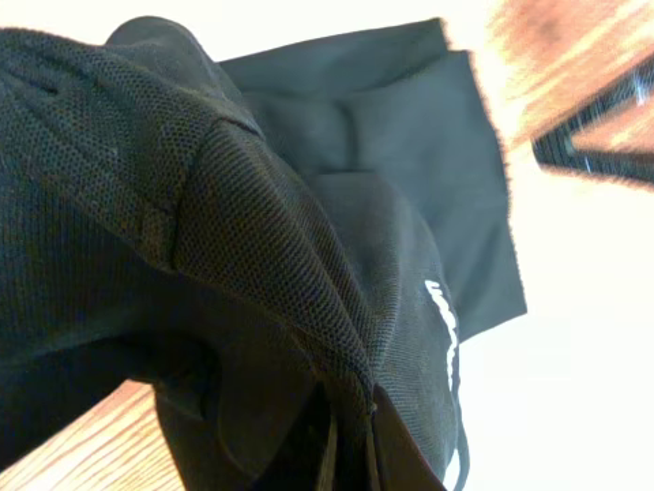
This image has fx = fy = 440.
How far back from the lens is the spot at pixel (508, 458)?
Around 32.6 cm.
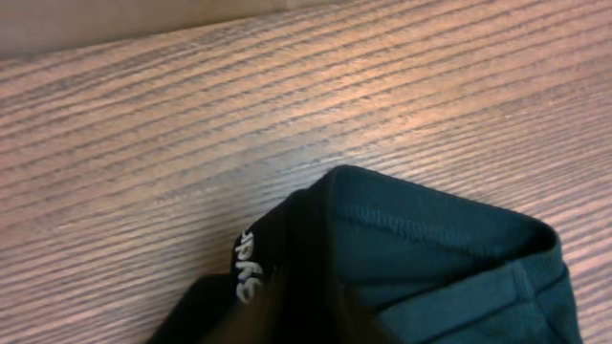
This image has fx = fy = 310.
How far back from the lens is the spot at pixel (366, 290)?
Around 12.2 cm.
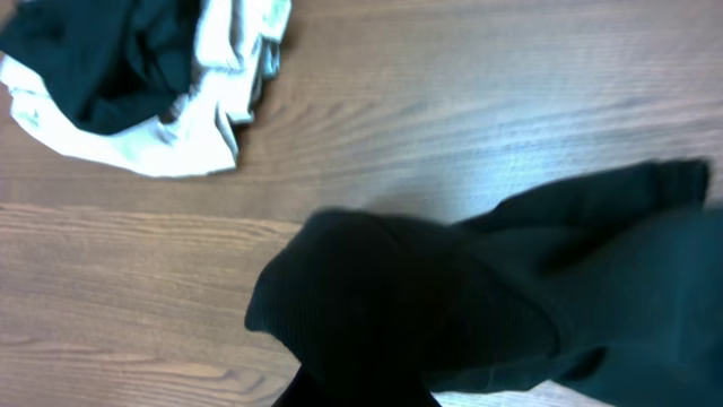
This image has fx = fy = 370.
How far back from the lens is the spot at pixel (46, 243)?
Around 45.0 cm.
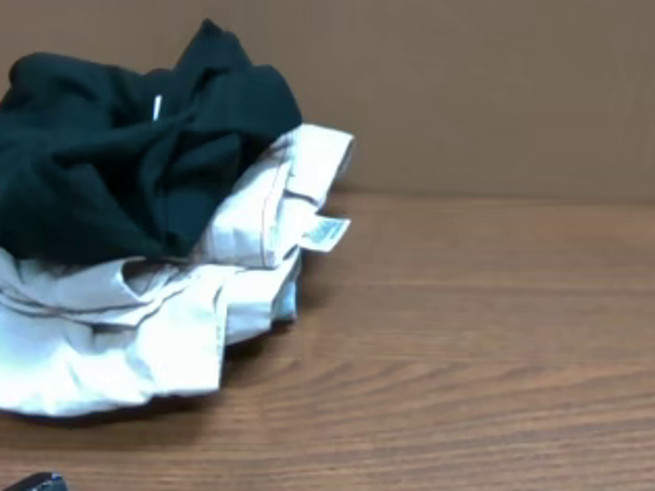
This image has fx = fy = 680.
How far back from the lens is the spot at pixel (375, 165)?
Around 61.5 cm.
